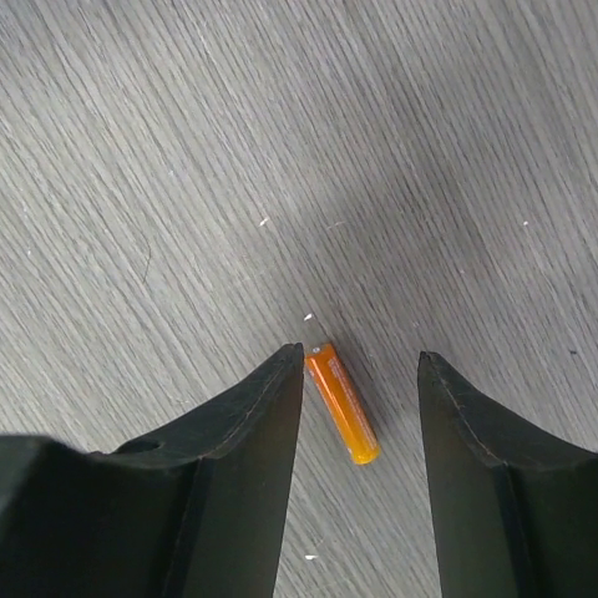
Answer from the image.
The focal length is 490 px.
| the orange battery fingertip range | 19 millimetres |
